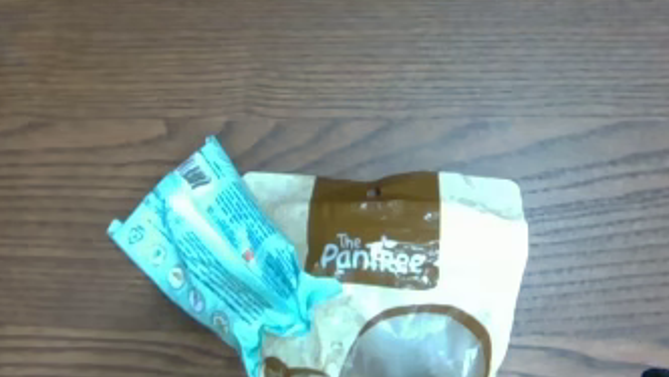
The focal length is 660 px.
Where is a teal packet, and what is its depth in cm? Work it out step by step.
Location: (198, 238)
Endpoints: (179, 306), (271, 224)
Size in pixels = √((271 − 179)² + (306 − 224)²) = 123 px
Real size ≈ 6.4 cm
Distance from the camera = focal length × real size ÷ size in pixels = 660 × 6.4 ÷ 123 = 34.3 cm
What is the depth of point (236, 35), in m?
0.396
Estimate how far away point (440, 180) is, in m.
0.350
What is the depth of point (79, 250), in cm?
37.9
